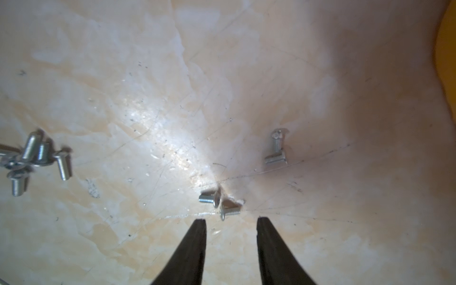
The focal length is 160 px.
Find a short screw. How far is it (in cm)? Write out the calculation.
Position in the image: (276, 157)
Opposite edges: (264, 160), (285, 156)
Size in pixels = √((285 − 264)² + (160 − 156)²) = 21 px
Real size ≈ 1.6 cm
Depth = focal length × real size ÷ size in pixels = 160 × 1.6 ÷ 21 = 12.2 cm
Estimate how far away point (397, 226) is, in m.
0.14
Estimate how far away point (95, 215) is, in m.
0.14
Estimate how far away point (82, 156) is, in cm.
12.3
